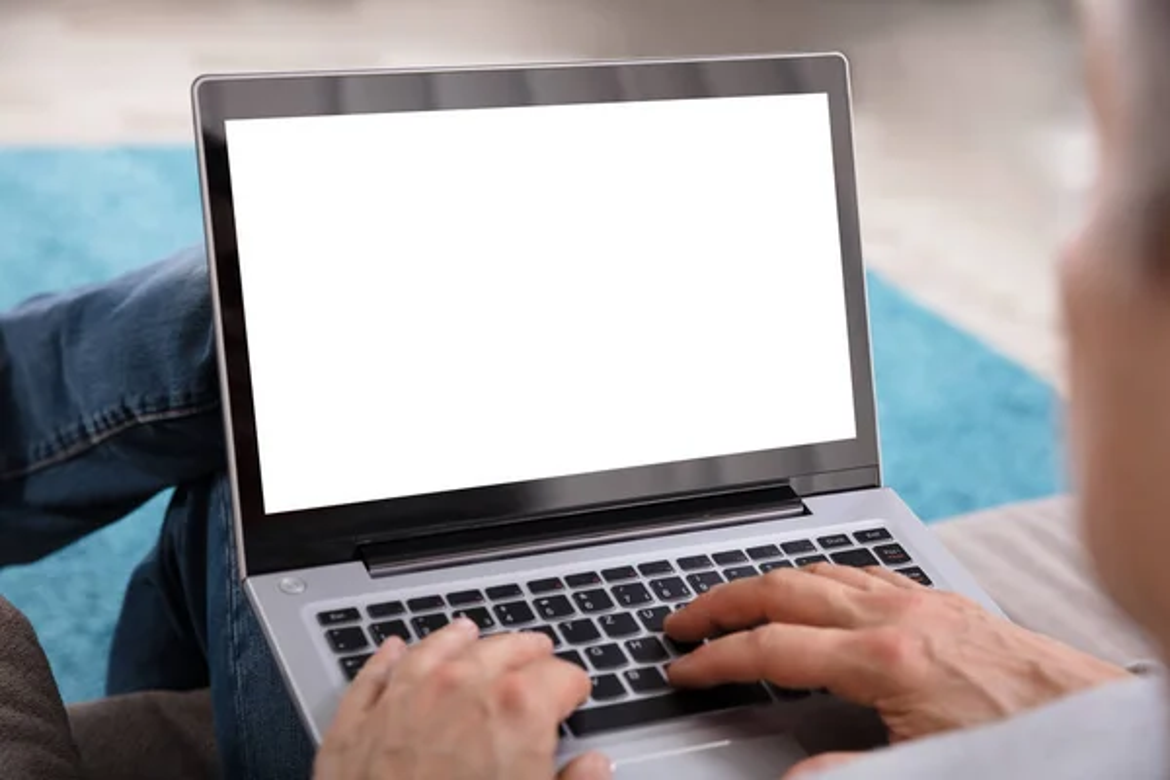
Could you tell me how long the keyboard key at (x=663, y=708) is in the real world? Approx. 3.5in
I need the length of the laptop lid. Approx. 12.4in
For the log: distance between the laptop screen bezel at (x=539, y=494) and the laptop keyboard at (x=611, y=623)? Approx. 3.5in
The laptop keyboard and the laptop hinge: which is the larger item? The laptop keyboard
